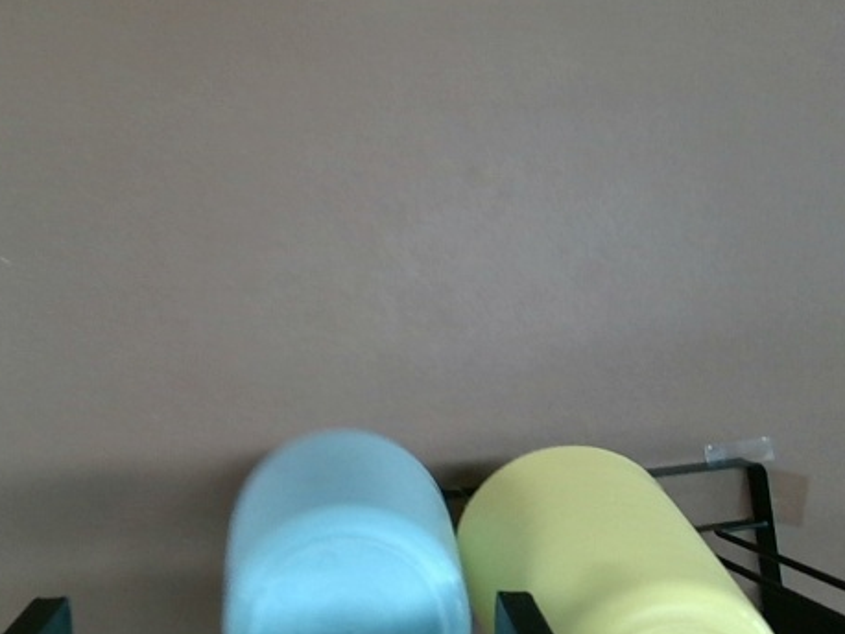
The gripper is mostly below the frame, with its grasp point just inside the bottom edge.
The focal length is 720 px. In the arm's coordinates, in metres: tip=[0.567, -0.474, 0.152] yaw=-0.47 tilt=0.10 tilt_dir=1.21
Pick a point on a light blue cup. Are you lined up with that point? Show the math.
Light blue cup: at (345, 592)
Where the gripper would land: (290, 595)
Gap right in the image ≈ 0.013 m
Gap up in the image ≈ 0.000 m
Image right, in the arm's axes = (cos(yaw), sin(yaw)) = (cos(-0.47), sin(-0.47)) = (0.892, -0.453)
Image up, in the arm's axes = (-sin(yaw), cos(yaw)) = (0.453, 0.892)
Move = gap right × image right + gap up × image up = 0.013 × (0.892, -0.453) + 0.000 × (0.453, 0.892) = (0.012, -0.006) m
Goal = tip + move = (0.567, -0.474) + (0.012, -0.006) = (0.579, -0.480) m
Distance to move = √(0.012² + (-0.006)²) = 0.013 m
Lined up (within 0.02 m)? 0.013 < 0.02, so yes
